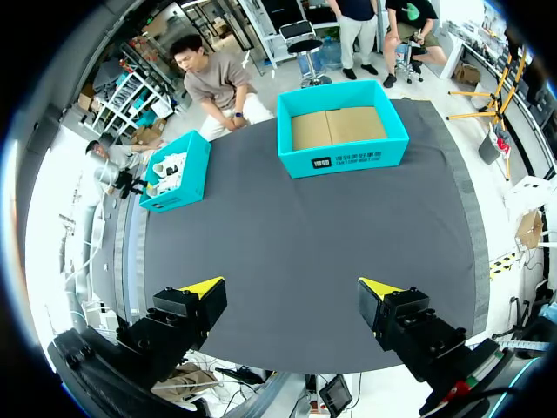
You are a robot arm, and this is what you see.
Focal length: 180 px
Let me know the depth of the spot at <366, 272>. 46.8 cm
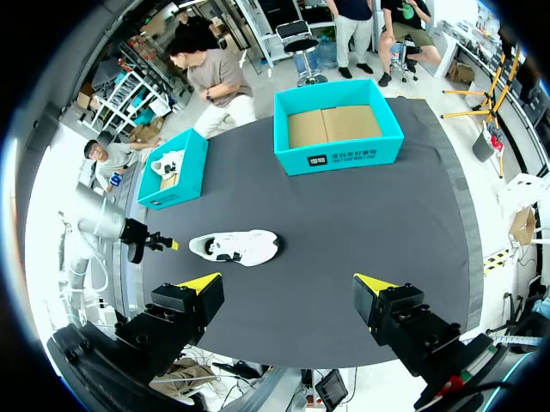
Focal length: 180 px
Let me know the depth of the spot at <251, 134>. 72.1 cm
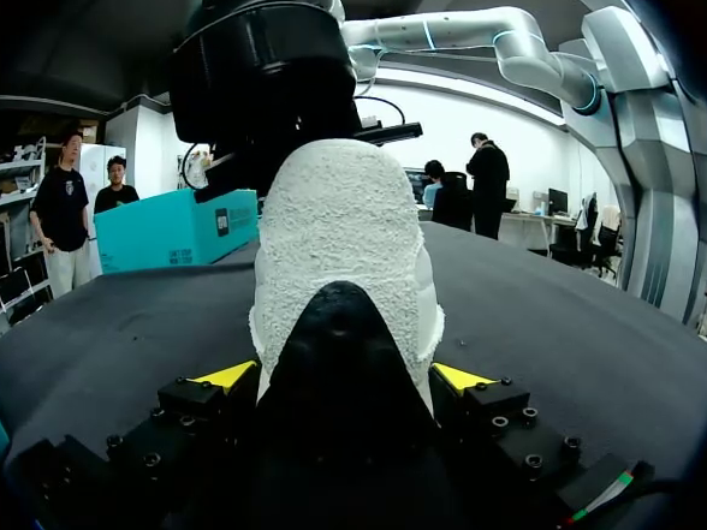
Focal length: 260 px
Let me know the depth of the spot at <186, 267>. 35.7 cm
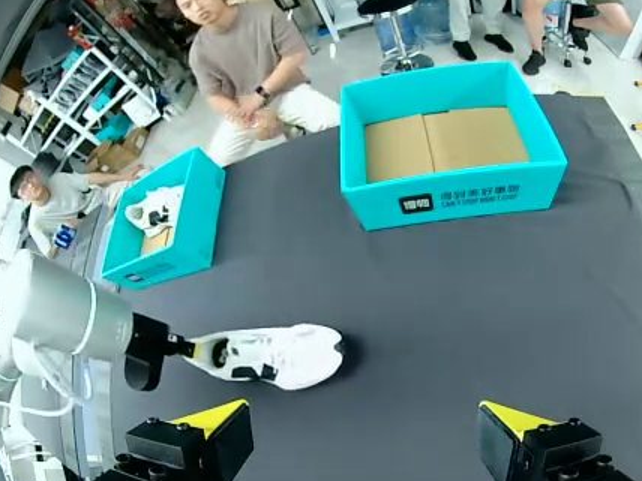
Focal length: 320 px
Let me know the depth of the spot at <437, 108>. 66.2 cm
